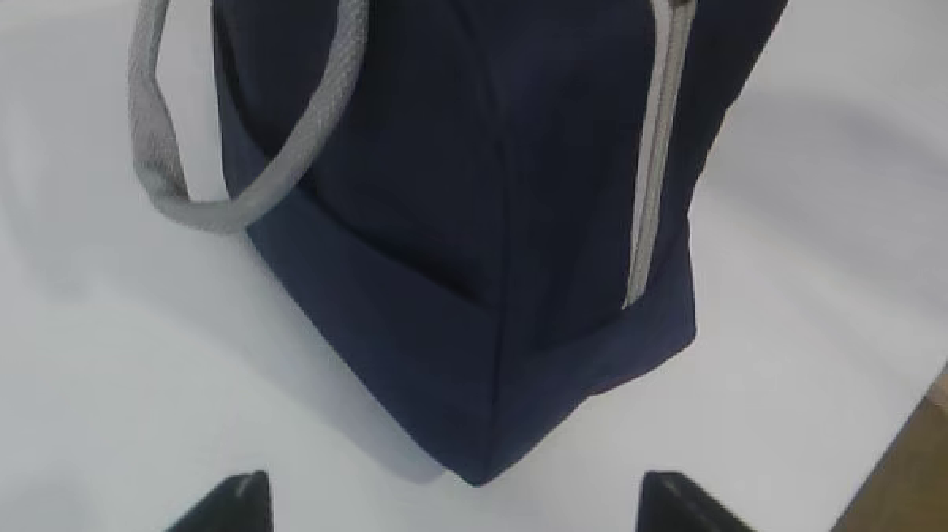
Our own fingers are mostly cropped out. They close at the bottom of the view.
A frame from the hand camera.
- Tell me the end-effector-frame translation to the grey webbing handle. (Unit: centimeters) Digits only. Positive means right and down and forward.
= [-12.7, -2.4, +23.8]
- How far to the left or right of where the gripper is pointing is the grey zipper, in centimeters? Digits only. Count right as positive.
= +5.7
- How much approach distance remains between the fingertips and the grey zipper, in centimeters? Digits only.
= 11.9
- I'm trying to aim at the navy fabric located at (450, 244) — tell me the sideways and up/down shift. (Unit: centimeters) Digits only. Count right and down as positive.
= [-0.1, -0.8]
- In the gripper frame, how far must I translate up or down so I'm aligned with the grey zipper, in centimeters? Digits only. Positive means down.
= -7.4
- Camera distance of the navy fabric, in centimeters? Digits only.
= 24.4
